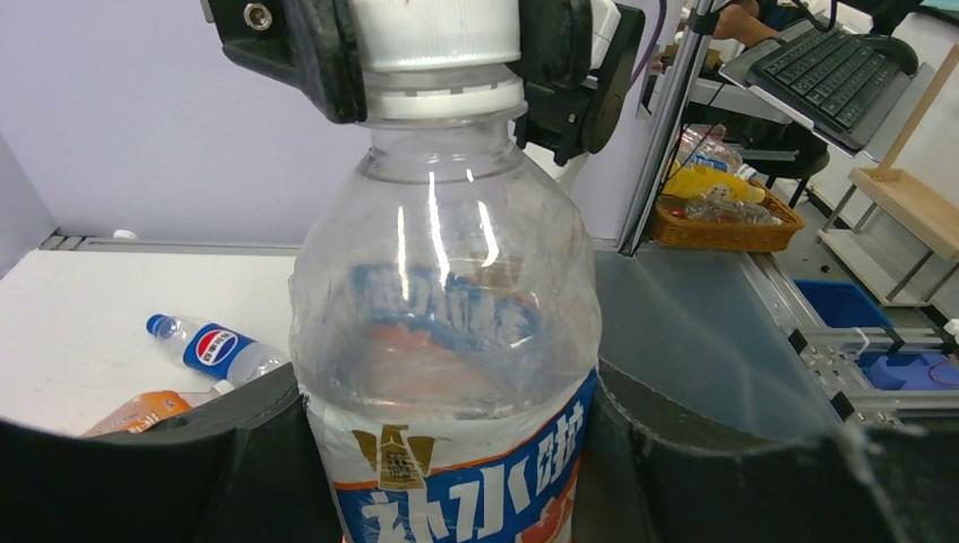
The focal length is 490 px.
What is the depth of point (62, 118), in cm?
74.3
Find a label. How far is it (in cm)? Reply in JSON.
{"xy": [210, 351], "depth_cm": 62.9}
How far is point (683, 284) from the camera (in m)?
0.869
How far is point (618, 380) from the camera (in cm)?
9.8
